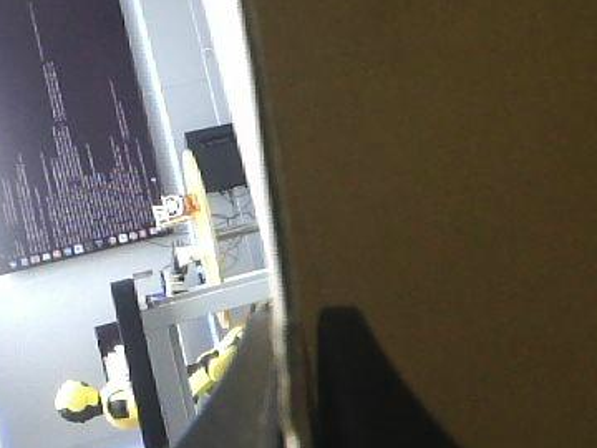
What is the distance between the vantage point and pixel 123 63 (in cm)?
333.1

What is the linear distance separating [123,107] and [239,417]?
3362mm

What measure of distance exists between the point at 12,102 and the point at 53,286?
758 millimetres

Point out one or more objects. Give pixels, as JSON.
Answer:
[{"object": "box", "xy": [521, 131]}]

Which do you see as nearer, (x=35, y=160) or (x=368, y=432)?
(x=368, y=432)

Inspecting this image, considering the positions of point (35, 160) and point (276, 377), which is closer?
point (276, 377)

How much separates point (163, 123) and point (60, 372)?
108.0 cm

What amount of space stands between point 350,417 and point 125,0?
3460 millimetres

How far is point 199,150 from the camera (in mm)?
2612

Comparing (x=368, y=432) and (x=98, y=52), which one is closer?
(x=368, y=432)

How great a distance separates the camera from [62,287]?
10.957ft

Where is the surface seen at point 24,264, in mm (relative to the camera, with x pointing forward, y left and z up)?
(3290, 1089, -158)

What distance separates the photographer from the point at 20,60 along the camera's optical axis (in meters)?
3.26

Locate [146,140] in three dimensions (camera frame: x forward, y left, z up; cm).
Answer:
(335.6, 62.5, 34.6)

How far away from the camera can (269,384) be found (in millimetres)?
95

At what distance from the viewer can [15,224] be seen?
328.8 cm

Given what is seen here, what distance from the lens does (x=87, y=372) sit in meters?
3.37

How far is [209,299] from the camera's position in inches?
61.21
